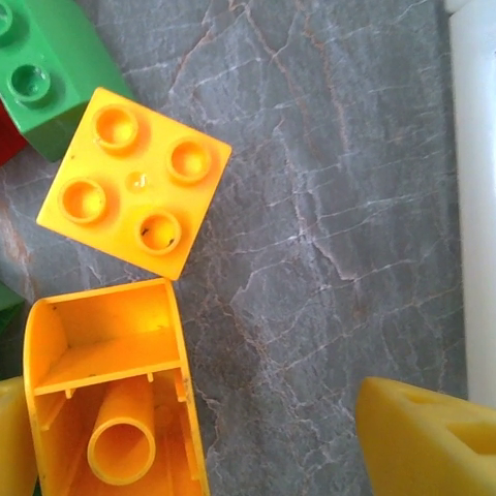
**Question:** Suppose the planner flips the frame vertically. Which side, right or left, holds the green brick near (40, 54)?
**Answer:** left

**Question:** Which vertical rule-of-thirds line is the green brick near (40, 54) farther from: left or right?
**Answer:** right

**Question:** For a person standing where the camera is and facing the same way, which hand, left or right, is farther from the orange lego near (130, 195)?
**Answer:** right

